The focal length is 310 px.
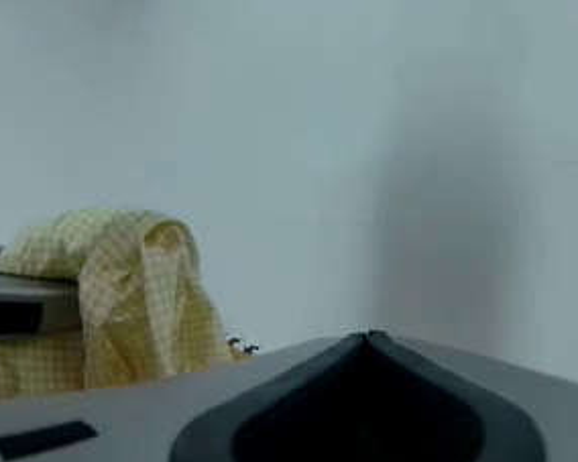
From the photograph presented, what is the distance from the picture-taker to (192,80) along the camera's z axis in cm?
84.3

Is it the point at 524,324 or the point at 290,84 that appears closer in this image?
the point at 524,324

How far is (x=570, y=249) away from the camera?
27.7 cm

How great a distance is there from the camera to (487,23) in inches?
12.14

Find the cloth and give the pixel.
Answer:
[112,292]

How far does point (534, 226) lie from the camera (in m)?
0.308

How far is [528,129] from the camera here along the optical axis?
0.297m

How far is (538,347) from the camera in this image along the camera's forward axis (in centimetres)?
31.4

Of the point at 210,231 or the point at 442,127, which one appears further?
the point at 210,231

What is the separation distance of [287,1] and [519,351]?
0.784 metres

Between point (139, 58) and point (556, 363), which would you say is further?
point (139, 58)

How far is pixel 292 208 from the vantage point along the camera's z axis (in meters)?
0.604

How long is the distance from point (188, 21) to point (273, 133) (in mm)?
600

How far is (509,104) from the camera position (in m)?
0.308

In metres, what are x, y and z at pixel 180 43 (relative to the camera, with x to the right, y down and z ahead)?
(-0.380, -0.579, 0.896)

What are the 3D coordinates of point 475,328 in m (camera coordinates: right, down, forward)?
(0.248, 0.146, 0.374)

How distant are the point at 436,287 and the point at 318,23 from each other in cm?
52.9

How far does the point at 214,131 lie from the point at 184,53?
340 mm
